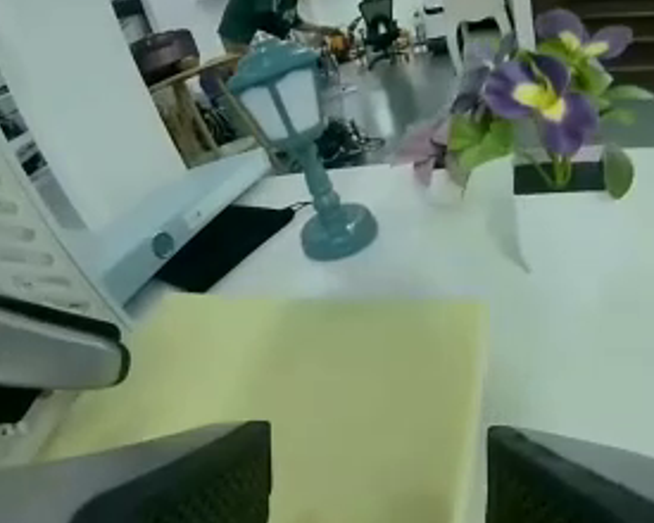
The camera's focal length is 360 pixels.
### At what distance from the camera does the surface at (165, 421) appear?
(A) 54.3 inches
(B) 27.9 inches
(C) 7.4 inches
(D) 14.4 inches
C

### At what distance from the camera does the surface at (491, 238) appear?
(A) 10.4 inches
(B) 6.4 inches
A

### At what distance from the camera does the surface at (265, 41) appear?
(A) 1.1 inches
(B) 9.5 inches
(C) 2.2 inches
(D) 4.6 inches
B

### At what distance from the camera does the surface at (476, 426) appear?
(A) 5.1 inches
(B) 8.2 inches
A

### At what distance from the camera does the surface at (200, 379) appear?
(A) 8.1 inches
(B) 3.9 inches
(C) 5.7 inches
A

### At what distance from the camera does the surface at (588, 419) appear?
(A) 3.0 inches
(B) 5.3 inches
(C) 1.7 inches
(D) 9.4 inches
B

